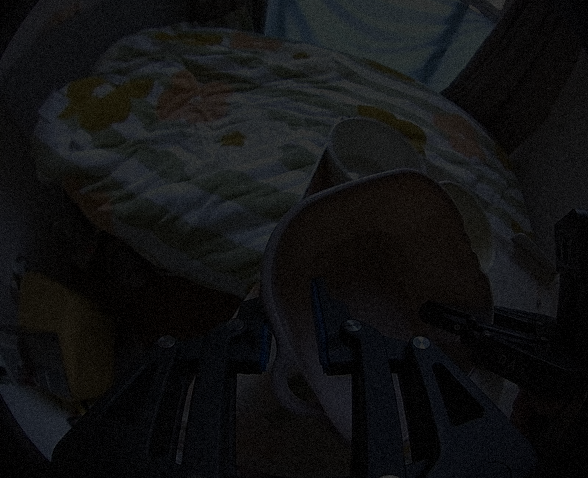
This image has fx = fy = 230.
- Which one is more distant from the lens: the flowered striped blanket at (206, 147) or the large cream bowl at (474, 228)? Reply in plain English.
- The flowered striped blanket, I'd say.
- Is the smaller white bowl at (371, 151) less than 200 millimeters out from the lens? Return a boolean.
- false
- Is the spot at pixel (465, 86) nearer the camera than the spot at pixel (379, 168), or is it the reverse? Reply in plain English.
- The spot at pixel (379, 168).
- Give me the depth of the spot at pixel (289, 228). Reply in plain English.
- Depth: 108 millimeters.
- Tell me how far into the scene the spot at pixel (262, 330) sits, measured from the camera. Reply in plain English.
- 78 millimeters, roughly.
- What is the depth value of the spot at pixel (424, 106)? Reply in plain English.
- That's 711 millimeters.
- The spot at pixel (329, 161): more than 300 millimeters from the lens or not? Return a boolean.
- false
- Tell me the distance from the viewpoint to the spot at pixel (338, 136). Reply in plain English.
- About 229 millimeters.
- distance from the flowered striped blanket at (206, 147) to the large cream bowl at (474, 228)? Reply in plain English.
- It comes to 547 millimeters.
